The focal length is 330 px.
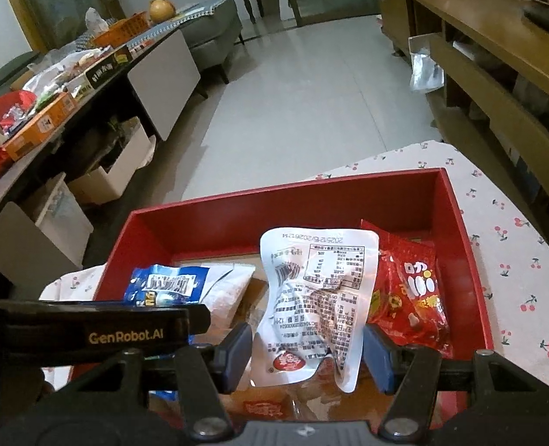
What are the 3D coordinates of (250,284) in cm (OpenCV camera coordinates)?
(-2.1, 5.3, 28.1)

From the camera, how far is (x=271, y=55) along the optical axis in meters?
1.699

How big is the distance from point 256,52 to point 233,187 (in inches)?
52.40

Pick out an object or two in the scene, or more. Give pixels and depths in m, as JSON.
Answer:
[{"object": "white printed pouch", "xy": [320, 301], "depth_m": 0.139}, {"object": "red packet", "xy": [409, 292], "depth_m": 0.195}]

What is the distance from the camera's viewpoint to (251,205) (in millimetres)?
273

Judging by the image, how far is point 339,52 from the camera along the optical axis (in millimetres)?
1461

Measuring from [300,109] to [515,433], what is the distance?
115.1 cm

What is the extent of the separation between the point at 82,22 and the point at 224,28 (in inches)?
68.26

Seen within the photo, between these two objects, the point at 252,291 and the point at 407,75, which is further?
the point at 407,75

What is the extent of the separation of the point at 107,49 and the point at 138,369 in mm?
1215

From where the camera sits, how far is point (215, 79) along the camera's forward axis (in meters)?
1.633

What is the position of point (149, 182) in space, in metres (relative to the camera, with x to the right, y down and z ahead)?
(-0.427, -0.144, 1.053)

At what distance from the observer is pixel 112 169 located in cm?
75.3

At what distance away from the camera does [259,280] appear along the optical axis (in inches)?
11.14

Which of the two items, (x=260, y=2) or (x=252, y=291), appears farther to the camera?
(x=260, y=2)

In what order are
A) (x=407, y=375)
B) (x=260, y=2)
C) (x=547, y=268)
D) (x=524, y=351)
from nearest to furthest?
(x=407, y=375)
(x=524, y=351)
(x=547, y=268)
(x=260, y=2)

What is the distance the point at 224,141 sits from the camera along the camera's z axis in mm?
1090

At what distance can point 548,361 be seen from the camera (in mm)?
157
